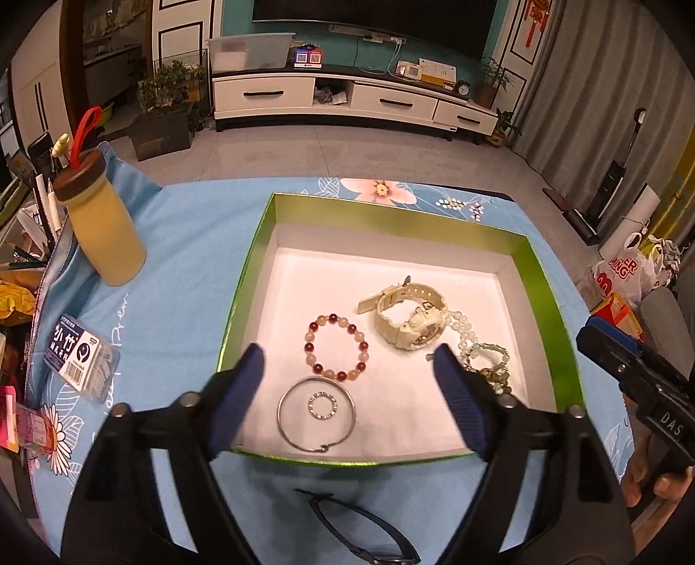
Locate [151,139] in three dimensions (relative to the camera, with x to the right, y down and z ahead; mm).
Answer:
(-1118, -775, 1064)

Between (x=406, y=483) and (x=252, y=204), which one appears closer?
(x=406, y=483)

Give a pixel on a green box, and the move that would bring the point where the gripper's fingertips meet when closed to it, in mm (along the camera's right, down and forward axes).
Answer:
(545, 278), offset (200, -32, 85)

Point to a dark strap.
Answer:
(361, 533)

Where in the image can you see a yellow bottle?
(107, 232)

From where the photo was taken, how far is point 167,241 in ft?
0.862

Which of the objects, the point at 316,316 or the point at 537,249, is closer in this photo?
the point at 316,316

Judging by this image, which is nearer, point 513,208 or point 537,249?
point 537,249

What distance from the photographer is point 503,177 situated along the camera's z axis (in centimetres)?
160.0

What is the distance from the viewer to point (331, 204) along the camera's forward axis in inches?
9.12

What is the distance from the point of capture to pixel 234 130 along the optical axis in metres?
1.386

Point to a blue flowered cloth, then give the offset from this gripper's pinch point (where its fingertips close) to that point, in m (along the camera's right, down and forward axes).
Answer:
(196, 243), offset (-0.172, -0.071, 0.137)

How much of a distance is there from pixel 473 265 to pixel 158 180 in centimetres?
139.1

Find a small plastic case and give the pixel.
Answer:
(83, 356)

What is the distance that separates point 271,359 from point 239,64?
1.607m

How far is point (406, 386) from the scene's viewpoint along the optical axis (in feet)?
0.687

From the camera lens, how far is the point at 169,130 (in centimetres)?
108.6

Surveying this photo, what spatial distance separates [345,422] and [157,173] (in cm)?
146.0

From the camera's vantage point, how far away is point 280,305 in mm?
239

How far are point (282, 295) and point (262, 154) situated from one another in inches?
49.23

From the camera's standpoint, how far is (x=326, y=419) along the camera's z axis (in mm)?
183

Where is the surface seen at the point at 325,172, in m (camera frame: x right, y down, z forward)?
(-0.105, -0.490, 1.209)
